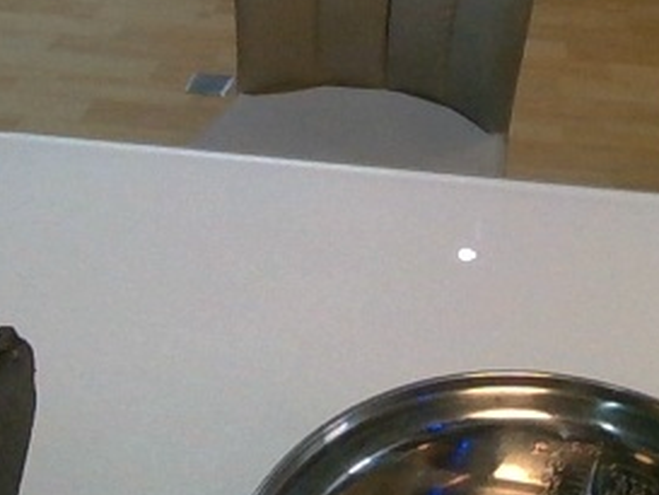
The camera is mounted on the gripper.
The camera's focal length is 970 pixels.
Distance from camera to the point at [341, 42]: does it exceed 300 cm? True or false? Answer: False
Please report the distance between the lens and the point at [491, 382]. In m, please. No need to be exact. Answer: 0.40
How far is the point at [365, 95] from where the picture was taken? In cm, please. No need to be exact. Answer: 157
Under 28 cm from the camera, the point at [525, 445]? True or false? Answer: False
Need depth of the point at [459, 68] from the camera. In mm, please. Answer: 1479
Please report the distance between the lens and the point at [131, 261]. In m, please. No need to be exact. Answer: 0.71
